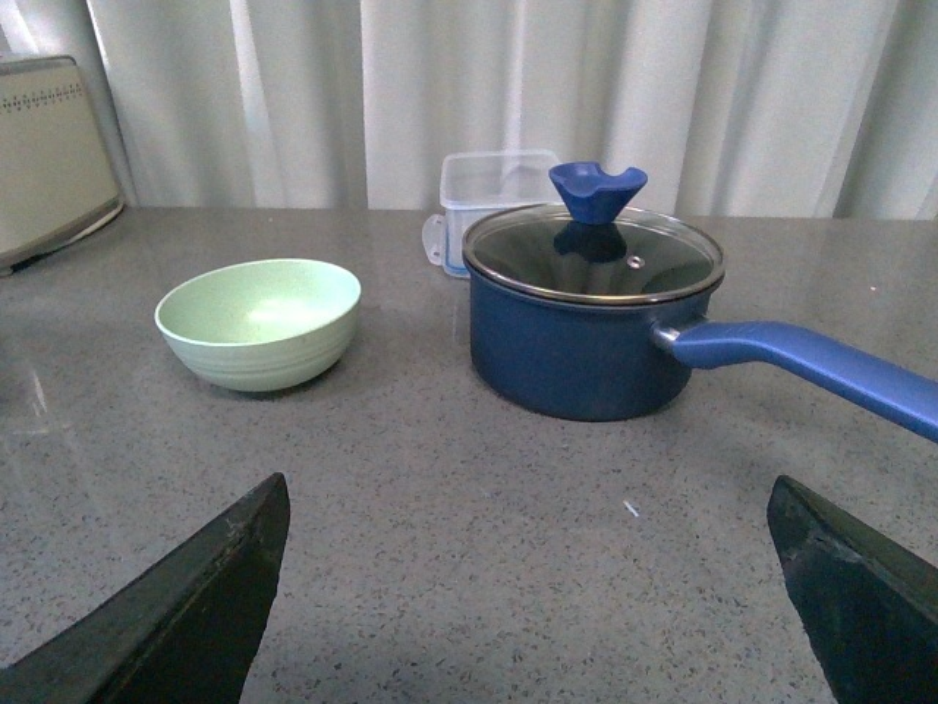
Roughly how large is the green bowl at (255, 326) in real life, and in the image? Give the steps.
True size ≈ 12.3 cm
Edges: (157, 325), (355, 325)
Size in the image = 355 - 157 = 198 px
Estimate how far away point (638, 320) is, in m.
0.322
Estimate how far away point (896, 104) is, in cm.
69.3
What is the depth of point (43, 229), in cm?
60.2
